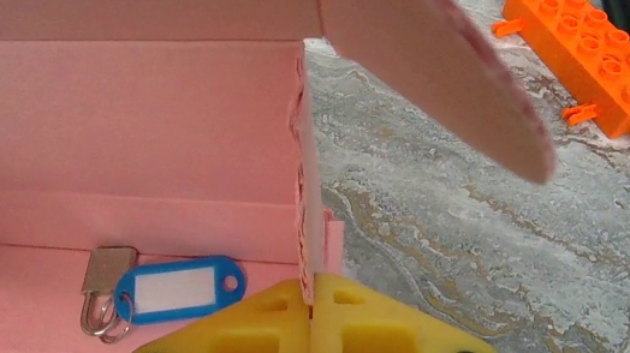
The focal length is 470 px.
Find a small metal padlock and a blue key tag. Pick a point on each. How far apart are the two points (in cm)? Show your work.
Small metal padlock: at (108, 262), depth ≈ 17.9 cm
Blue key tag: at (178, 289), depth ≈ 16.9 cm
Difference in the image plane ≈ 3.0 cm
Depth difference = 17.9 - 16.9 = 1.0 cm
Straight-line distance = sqrt(difference in the image plane^2 + depth difference^2) = sqrt(3.0^2 + 1.0^2) = 3.2 cm
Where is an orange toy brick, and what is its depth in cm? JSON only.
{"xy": [617, 83], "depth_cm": 21.4}
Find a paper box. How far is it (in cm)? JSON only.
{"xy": [189, 142], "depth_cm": 11.8}
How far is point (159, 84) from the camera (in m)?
0.10
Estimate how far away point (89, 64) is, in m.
0.10
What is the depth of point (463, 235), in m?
0.19
